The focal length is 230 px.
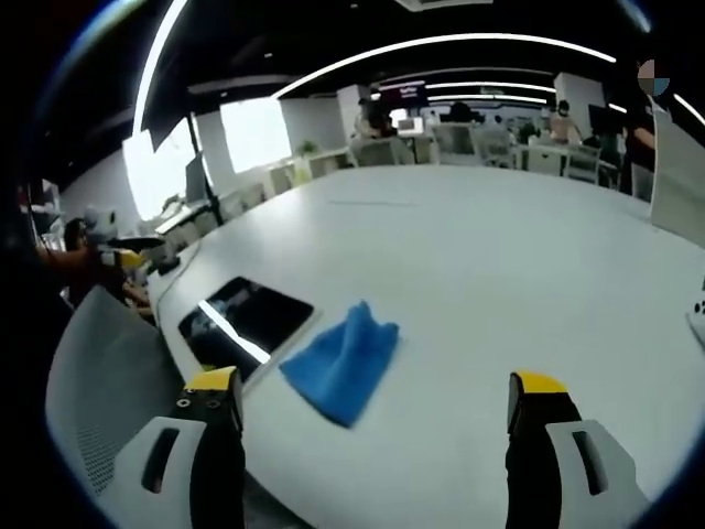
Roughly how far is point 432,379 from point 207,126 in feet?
16.998

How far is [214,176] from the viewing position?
353.6 centimetres

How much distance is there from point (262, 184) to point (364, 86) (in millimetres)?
3521

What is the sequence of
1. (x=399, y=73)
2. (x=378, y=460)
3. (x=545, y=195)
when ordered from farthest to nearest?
(x=399, y=73) → (x=545, y=195) → (x=378, y=460)

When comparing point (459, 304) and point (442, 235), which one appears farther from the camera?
point (442, 235)

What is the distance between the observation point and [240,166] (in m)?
3.902

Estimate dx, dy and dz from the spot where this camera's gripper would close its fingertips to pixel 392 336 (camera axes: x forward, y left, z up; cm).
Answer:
(8.6, -1.6, -0.8)

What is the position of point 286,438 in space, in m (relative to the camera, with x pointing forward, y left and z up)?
(0.151, 0.065, -0.142)

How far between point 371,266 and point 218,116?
5123mm

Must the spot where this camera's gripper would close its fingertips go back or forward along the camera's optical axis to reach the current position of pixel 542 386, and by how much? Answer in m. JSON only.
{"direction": "back", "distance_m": 0.056}

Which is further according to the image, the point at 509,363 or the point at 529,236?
the point at 529,236

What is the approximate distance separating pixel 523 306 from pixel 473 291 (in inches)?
2.65

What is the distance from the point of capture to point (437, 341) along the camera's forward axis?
21.4cm

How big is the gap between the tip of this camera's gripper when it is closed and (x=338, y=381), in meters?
0.073

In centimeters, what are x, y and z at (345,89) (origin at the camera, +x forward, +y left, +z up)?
(462.5, 47.8, 460.2)

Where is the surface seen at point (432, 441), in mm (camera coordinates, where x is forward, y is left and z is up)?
(134, -51, -128)

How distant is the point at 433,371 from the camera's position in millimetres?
186

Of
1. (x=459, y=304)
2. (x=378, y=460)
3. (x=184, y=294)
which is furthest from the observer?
(x=184, y=294)

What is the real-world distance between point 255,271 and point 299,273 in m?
0.108

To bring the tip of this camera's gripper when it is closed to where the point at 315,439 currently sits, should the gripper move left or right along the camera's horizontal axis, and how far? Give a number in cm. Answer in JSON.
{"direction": "left", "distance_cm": 5.0}

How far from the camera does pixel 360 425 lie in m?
0.156

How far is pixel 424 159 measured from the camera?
2.873m

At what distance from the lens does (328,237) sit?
0.472m

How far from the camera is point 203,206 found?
843 mm

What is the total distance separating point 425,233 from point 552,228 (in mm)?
272

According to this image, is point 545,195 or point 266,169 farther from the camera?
point 266,169

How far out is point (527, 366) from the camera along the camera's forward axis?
0.530 ft
